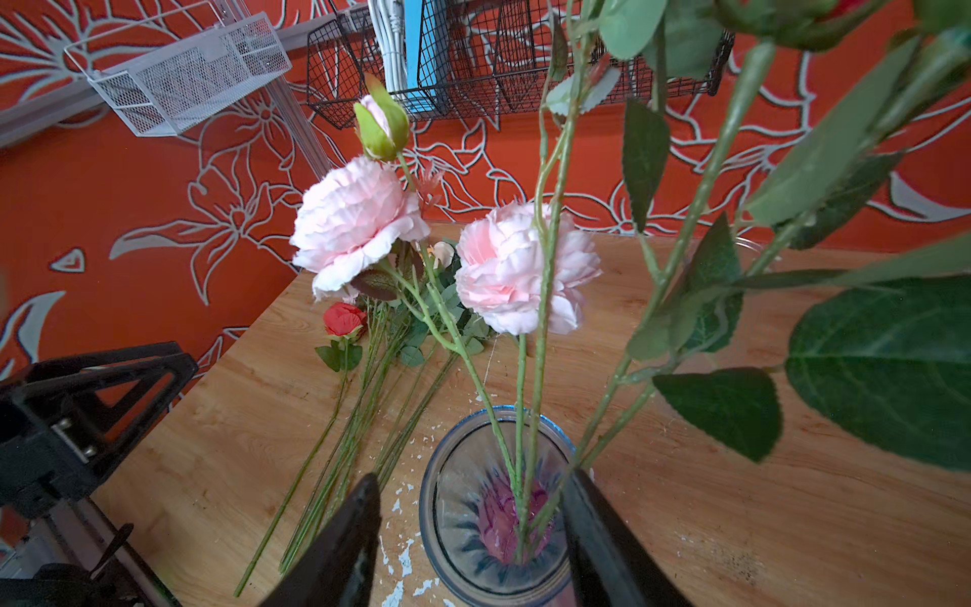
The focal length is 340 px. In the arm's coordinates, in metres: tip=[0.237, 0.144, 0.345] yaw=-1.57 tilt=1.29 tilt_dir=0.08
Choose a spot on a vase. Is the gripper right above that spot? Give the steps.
Vase: pixel (467, 509)
Going straight down, the gripper lands at: (534, 573)
Error right in the picture ≈ -0.043 m
Error up in the picture ≈ 0.037 m
Picture right, in the arm's axes = (cos(yaw), sin(yaw)) = (cos(-1.57), sin(-1.57)) = (0.001, -1.000)
Picture up, in the arm's axes = (-sin(yaw), cos(yaw)) = (1.000, 0.001)
Move = error right × picture right + error up × picture up = -0.043 × (0.001, -1.000) + 0.037 × (1.000, 0.001) = (0.037, 0.043) m
Target = tip + move = (0.237, 0.144) + (0.037, 0.043) = (0.274, 0.187) m
Distance to move = √(0.037² + 0.043²) = 0.057 m
Lined up (within 0.02 m)? 0.057 ≥ 0.02, so no
